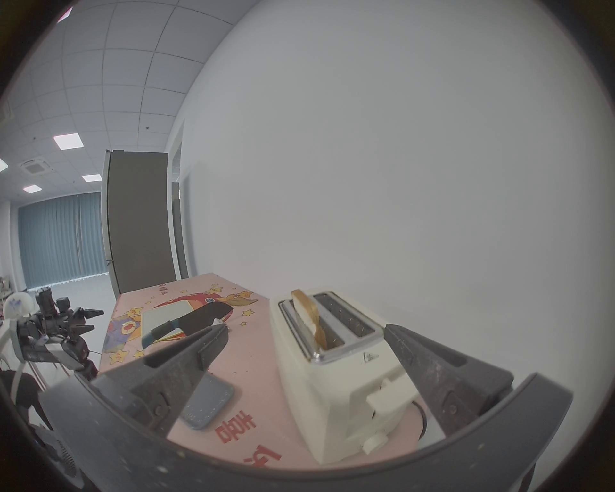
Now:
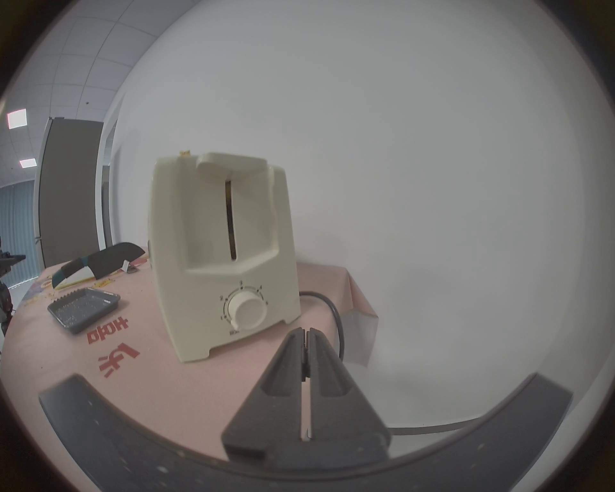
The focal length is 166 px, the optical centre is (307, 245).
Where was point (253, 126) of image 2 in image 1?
[343, 191]
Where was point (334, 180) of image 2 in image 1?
[437, 273]
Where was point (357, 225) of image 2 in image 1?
[452, 318]
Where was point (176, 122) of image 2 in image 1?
[248, 166]
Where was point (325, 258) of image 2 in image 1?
hidden
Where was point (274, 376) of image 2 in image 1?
on the gripper
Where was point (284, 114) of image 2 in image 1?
[382, 184]
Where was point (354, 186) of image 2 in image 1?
[457, 281]
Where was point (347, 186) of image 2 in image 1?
[450, 281]
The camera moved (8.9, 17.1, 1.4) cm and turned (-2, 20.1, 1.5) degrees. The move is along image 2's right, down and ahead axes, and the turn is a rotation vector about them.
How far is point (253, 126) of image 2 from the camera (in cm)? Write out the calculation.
In image 1: (343, 191)
Lens distortion: too large to triangulate
Depth: about 36.7 cm
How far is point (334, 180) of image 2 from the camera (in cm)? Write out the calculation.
In image 1: (437, 273)
Lens distortion: too large to triangulate
Depth: about 32.6 cm
